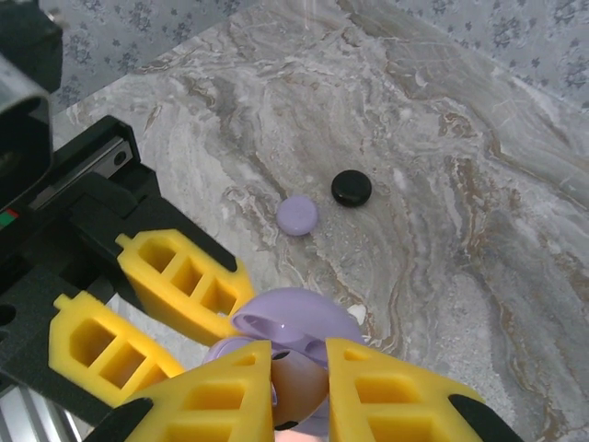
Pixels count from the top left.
1. Guess how far the point at (229, 166) is from the lens. Measure in inches. Roughly is fine.
19 inches
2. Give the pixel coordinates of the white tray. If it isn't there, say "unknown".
unknown
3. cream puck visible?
no
4. Point to a black puck. If it isn't there, say "unknown".
(351, 187)
5. the depth at the lilac puck (inches)? Roughly is fine. If it isn't there, say "unknown".
17 inches
